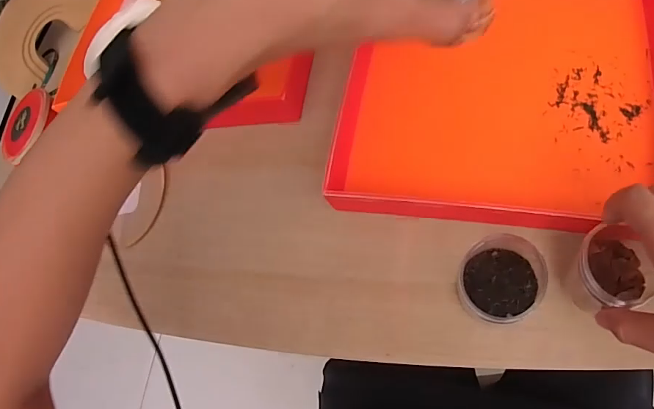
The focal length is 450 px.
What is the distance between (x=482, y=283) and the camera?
1.084 feet

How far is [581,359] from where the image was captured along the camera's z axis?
30.4cm

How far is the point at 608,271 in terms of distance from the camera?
0.932 ft

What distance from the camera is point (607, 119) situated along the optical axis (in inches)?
13.72

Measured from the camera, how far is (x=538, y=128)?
14.25 inches

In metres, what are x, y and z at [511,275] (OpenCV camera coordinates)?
(0.140, 0.054, 0.322)

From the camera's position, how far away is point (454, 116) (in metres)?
0.386

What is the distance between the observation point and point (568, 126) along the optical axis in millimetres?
356

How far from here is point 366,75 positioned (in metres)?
0.419

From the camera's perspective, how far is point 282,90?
40.0 centimetres

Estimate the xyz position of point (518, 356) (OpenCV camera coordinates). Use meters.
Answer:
(0.148, 0.121, 0.319)
